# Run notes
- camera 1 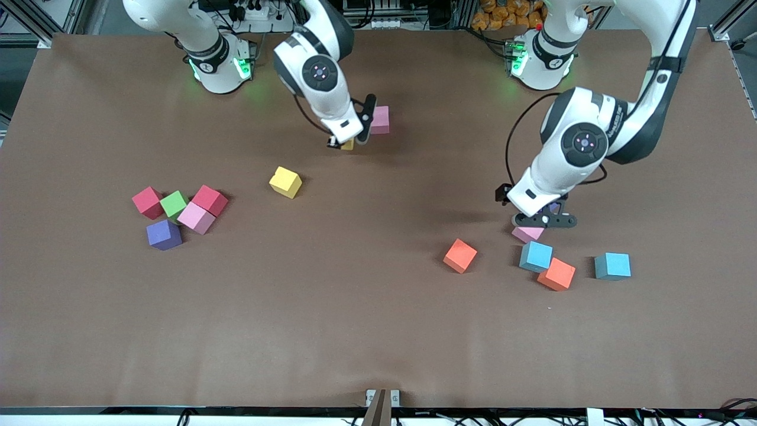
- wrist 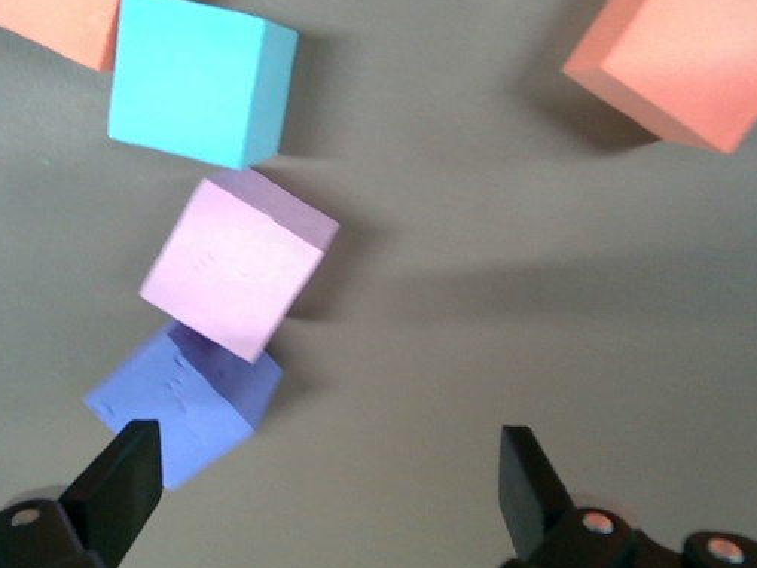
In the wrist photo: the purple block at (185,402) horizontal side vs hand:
left
